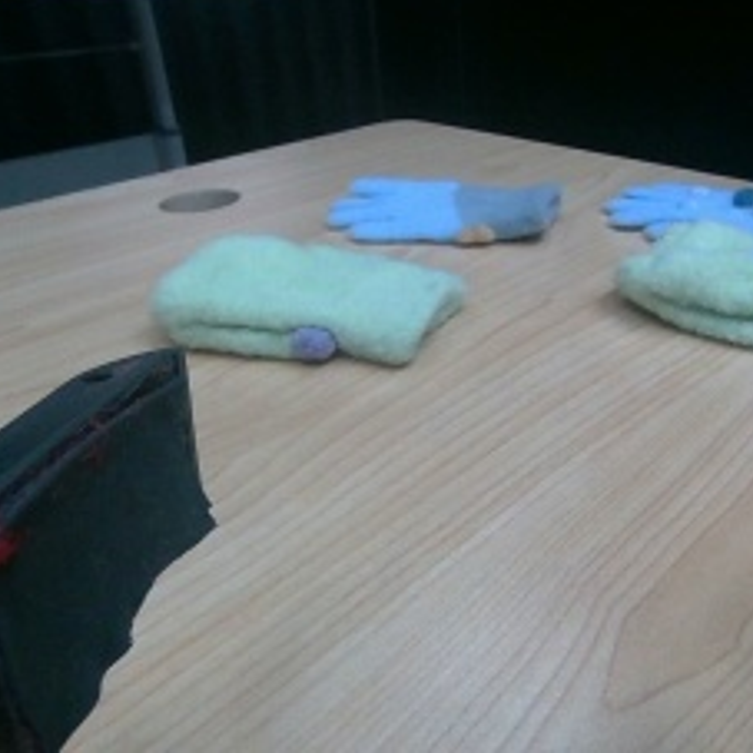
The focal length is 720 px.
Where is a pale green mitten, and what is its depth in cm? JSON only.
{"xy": [267, 296], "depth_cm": 27.6}
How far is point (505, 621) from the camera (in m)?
0.165
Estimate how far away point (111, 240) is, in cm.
39.3
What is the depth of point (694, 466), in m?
0.213
